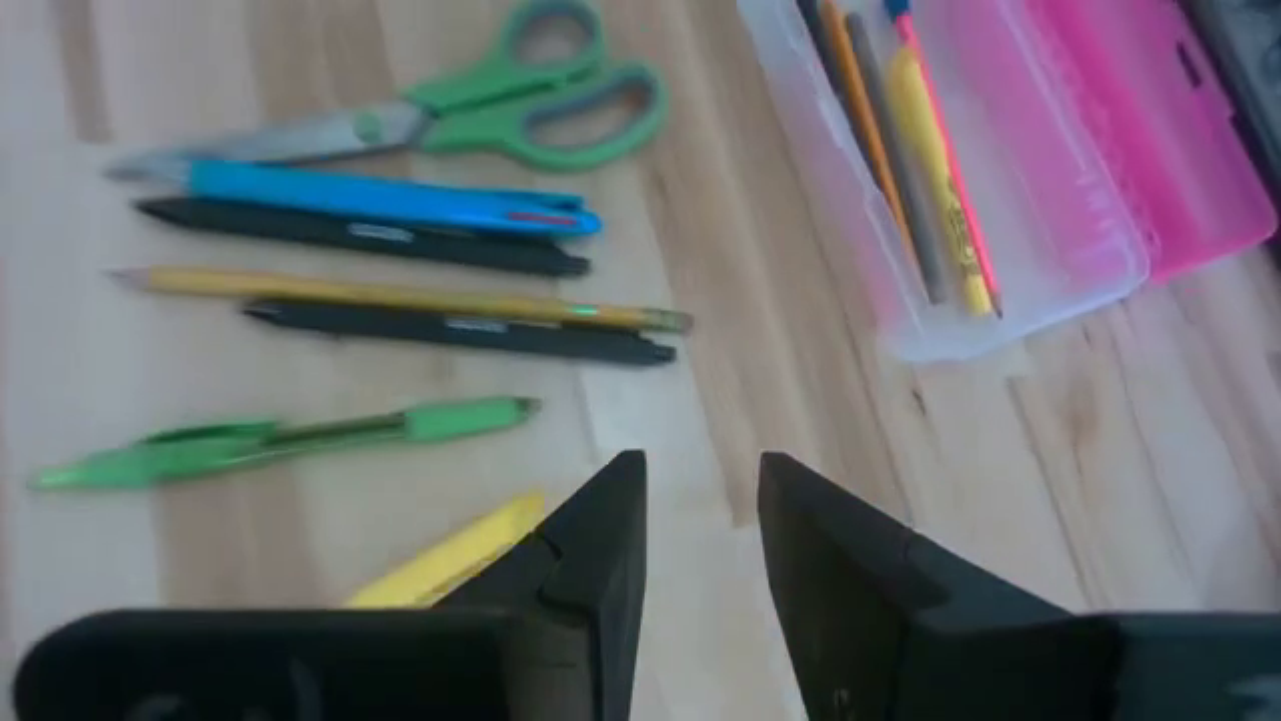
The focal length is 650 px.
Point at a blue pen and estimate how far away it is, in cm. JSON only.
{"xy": [397, 201], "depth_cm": 22.1}
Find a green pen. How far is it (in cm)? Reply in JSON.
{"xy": [181, 453], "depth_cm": 18.4}
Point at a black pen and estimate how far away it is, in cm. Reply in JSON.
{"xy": [531, 257], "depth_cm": 23.4}
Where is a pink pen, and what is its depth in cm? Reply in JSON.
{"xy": [963, 197], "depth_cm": 30.5}
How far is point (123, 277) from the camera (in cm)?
19.8
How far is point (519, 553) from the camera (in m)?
0.070
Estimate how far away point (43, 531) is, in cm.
17.7
